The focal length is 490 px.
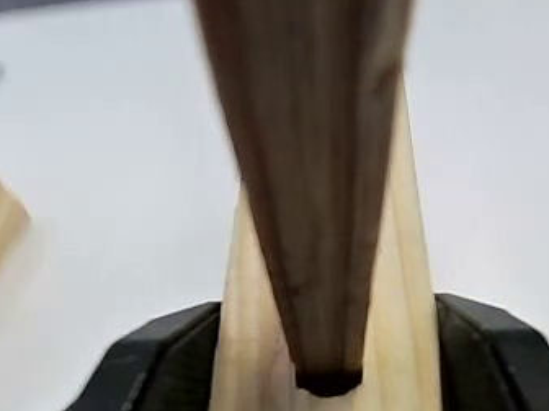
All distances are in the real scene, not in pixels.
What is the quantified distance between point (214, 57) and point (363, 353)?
50mm

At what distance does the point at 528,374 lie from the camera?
0.059 meters

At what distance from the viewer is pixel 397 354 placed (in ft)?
0.260

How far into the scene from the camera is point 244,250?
0.103m

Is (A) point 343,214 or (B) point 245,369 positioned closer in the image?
(A) point 343,214

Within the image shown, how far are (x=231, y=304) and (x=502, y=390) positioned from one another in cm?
5.1

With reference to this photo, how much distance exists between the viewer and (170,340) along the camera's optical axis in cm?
7.7

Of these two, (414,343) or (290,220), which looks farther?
(414,343)

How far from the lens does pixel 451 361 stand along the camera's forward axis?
0.252 feet

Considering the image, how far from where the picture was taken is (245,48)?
39mm

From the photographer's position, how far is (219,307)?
0.314 feet

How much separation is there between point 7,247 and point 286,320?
268 mm

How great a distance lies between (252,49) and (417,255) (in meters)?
0.068

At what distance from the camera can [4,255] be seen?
0.286 meters

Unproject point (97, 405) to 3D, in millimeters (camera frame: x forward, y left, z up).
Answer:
(64, 22, -26)

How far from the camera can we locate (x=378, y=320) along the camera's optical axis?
0.084 m

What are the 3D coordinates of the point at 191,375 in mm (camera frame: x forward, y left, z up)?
(78, 13, -27)

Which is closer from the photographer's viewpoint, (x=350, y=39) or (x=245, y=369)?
(x=350, y=39)

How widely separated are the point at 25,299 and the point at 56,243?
0.038 metres

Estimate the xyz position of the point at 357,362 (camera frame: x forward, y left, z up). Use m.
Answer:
(0.071, -0.012, -0.024)

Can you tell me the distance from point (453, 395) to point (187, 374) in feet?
0.141
